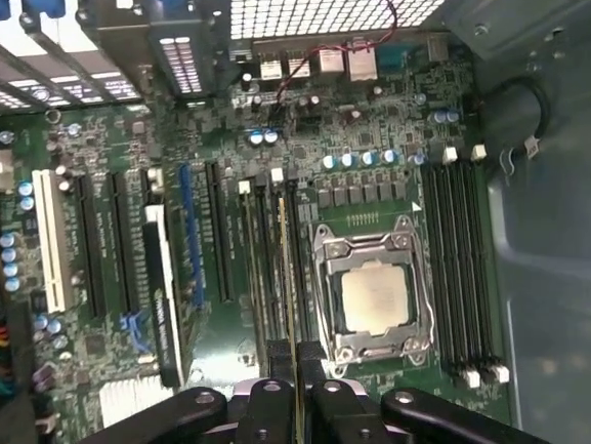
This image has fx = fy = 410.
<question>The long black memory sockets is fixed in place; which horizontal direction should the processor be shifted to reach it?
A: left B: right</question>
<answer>A</answer>
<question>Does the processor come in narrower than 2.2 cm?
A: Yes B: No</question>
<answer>B</answer>
